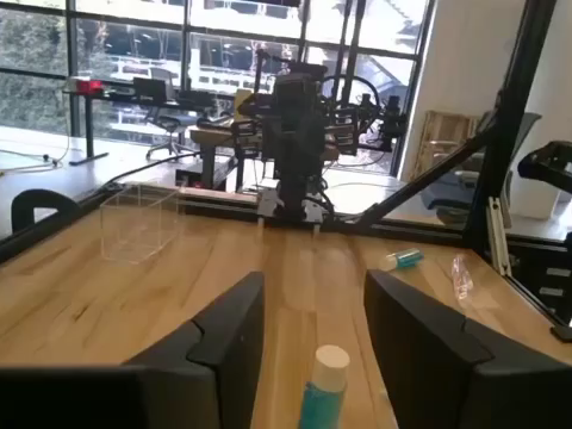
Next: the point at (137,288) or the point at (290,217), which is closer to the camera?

The point at (137,288) is closest.

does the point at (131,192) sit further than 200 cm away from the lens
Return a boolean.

False

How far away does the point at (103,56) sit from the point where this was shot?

The camera is 410.4 cm from the point at (103,56).

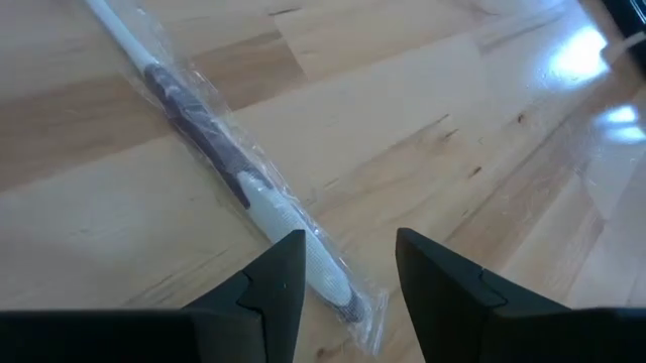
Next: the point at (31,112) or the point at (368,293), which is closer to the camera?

The point at (31,112) is closest.

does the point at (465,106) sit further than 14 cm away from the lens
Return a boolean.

True

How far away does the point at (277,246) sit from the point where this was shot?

The camera is 9.0 cm from the point at (277,246).

